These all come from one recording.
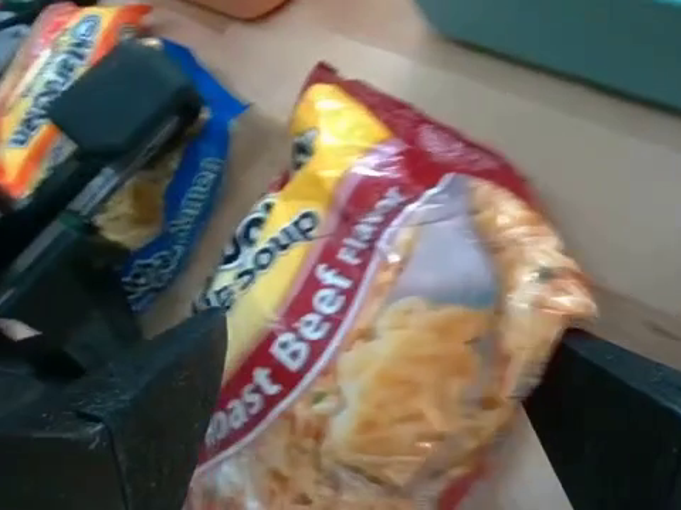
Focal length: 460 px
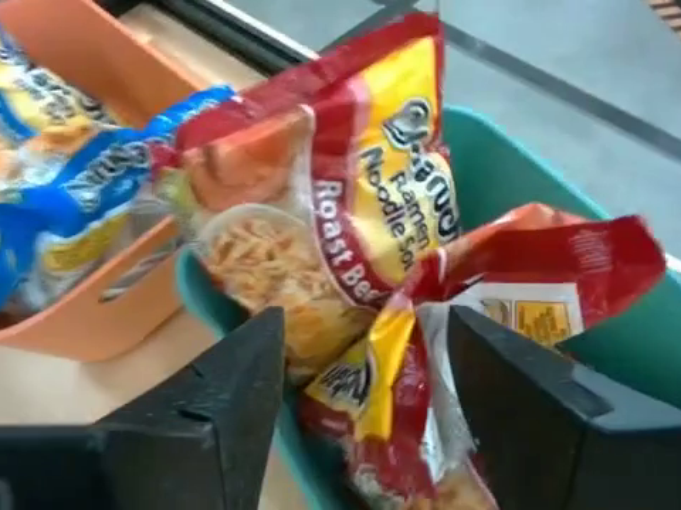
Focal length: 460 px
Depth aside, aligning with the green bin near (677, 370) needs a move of 4 inches to the right and 1 inch down.
